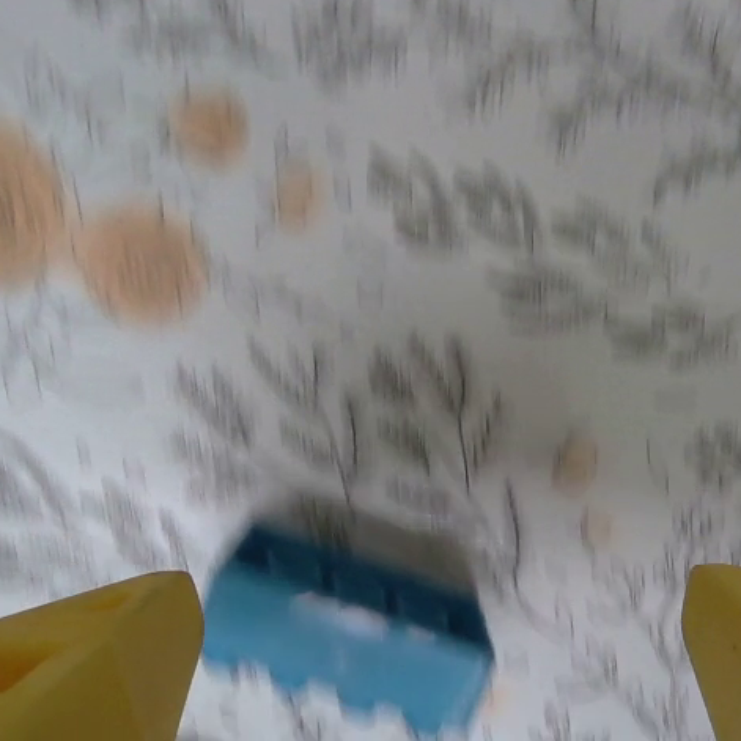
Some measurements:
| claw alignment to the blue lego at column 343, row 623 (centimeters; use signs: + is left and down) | +2, +4 |
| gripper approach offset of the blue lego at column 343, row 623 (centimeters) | 3 |
